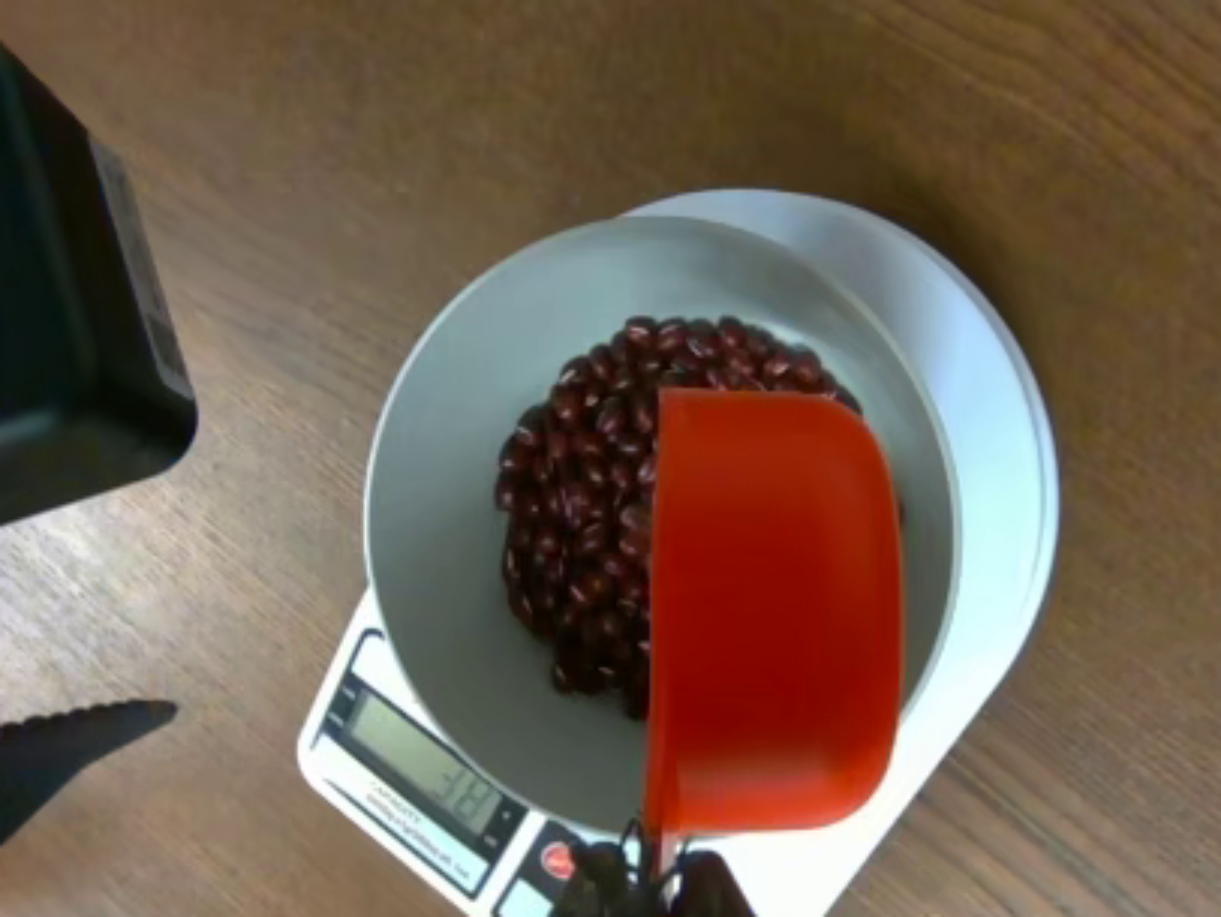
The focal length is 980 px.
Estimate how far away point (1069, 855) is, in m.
0.250
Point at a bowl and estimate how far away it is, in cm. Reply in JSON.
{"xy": [560, 750], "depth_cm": 21.3}
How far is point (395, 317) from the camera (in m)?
0.294
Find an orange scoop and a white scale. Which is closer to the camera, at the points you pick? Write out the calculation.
Orange scoop: at (774, 527), depth ~ 10.3 cm
White scale: at (473, 840), depth ~ 28.1 cm
Compare the depths: 10.3 < 28.1
Closer: orange scoop
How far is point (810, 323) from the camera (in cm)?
20.3
